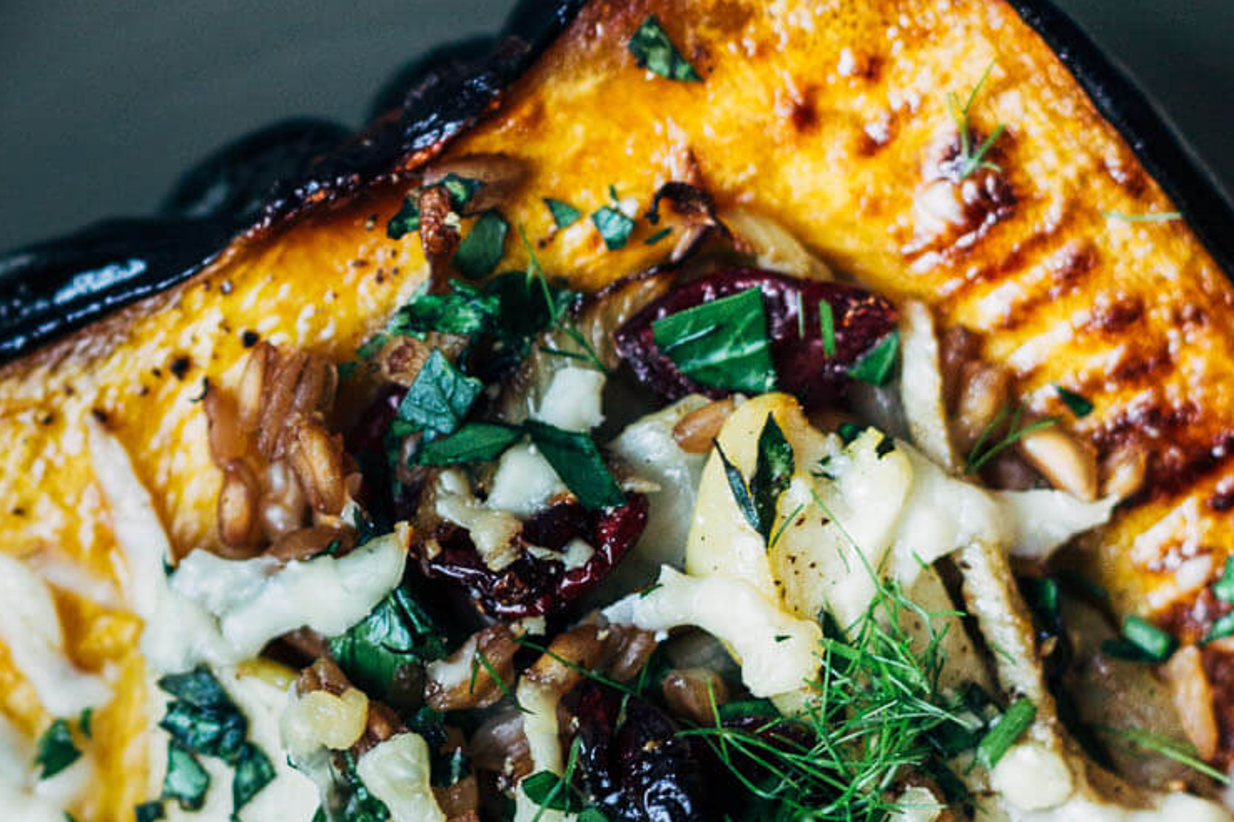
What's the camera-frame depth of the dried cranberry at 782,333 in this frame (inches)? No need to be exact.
10 inches from the camera.
